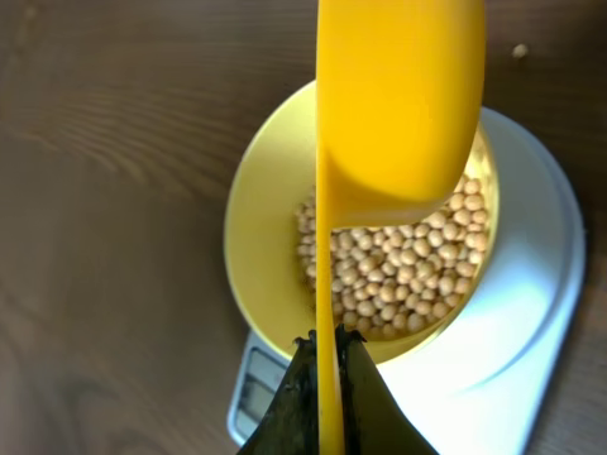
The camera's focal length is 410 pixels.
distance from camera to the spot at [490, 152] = 12.5cm
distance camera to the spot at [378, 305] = 17.3cm
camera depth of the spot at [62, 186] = 49.9cm
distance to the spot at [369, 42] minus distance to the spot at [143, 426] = -24.6cm
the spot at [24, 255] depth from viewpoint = 52.6cm
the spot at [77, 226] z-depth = 45.7cm
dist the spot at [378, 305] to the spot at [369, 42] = 11.6cm
